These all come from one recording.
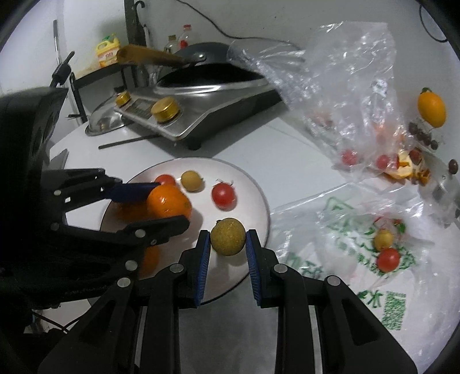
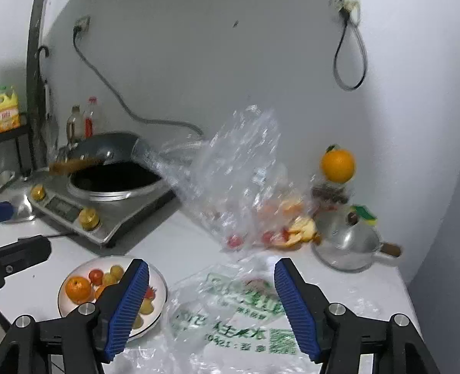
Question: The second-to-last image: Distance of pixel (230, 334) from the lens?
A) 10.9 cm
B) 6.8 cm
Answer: A

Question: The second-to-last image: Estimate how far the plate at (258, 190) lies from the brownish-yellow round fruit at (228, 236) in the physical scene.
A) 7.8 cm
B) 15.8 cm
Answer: A

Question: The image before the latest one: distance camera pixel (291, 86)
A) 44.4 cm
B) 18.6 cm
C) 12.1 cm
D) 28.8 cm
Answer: D

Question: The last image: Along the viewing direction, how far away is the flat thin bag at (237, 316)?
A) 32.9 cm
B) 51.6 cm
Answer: A

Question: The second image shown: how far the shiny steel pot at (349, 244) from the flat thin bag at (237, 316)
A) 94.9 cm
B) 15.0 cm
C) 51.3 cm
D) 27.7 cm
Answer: D

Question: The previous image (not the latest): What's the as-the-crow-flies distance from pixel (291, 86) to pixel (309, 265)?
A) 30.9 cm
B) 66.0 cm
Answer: A

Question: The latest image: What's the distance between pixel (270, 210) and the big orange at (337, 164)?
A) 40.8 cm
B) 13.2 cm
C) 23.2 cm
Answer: C

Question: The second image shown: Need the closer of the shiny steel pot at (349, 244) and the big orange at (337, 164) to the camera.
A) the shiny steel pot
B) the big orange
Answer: A

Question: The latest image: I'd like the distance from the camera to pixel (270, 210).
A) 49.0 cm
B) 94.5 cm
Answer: A

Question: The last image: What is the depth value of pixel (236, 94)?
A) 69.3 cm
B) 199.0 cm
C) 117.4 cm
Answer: A

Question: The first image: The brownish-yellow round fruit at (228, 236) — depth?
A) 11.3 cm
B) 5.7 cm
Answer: A

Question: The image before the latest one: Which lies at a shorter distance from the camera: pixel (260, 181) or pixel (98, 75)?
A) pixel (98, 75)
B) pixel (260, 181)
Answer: B

